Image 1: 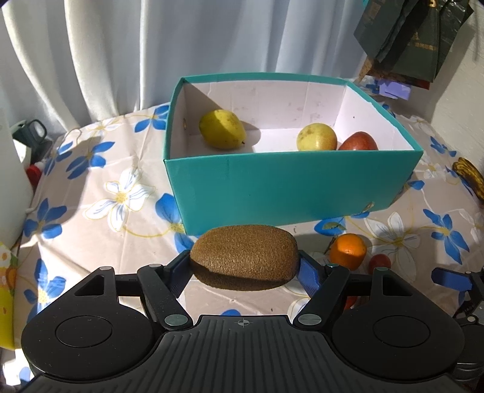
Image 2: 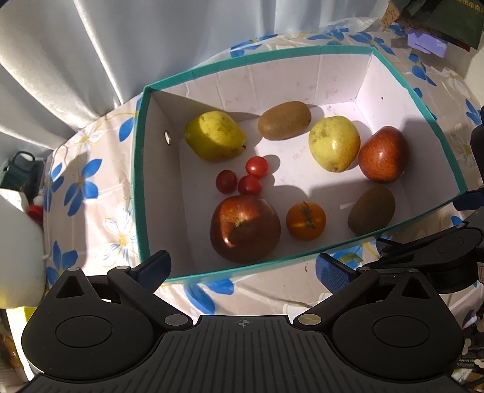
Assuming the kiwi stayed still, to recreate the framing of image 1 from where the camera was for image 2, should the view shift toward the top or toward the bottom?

toward the top

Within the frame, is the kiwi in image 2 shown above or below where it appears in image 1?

above

